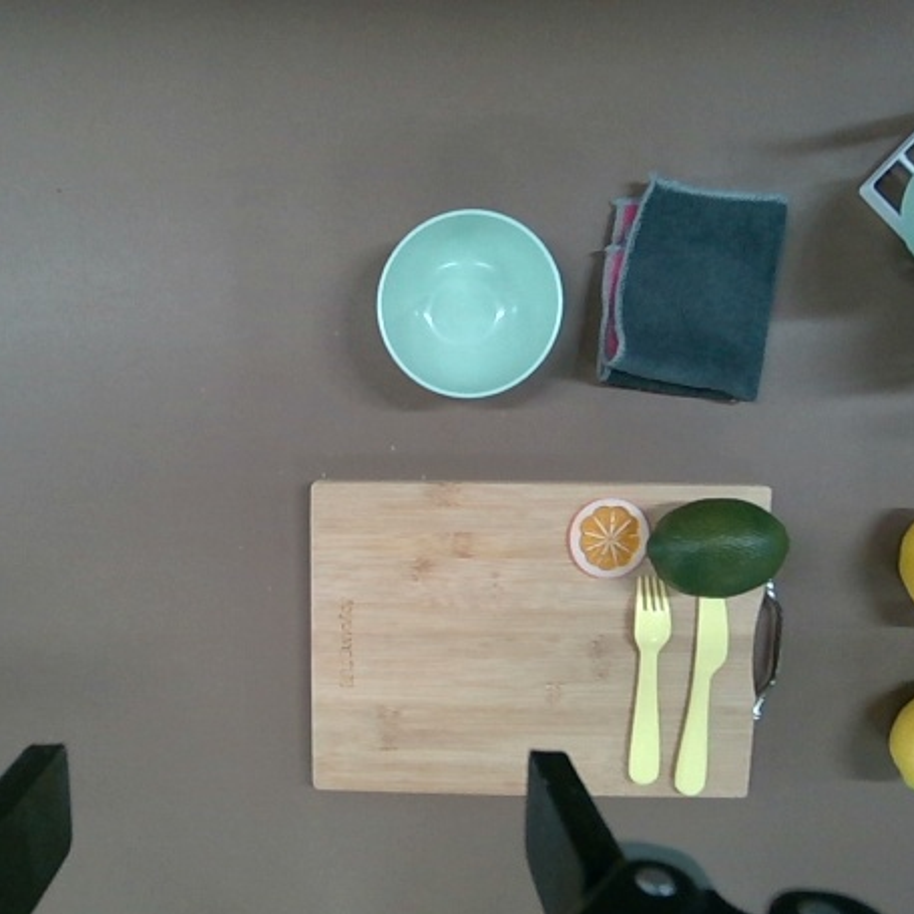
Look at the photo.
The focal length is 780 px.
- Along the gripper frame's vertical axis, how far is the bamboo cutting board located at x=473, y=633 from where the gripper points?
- 9.6 cm down
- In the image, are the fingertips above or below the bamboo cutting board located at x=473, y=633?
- below
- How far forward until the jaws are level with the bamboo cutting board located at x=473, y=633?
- 39.8 cm
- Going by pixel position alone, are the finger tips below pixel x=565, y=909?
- no
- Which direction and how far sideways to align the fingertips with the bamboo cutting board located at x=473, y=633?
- 10.0 cm right
